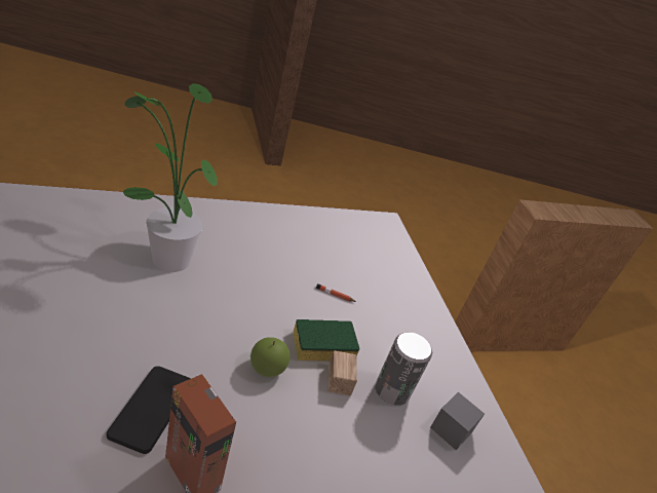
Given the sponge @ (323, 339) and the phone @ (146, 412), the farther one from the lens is the sponge.
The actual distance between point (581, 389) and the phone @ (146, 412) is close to 179.0 cm.
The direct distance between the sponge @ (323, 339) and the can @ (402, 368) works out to 16.4 cm.
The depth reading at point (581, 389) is 208.9 cm.
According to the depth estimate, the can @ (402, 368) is 90.3 cm from the camera.
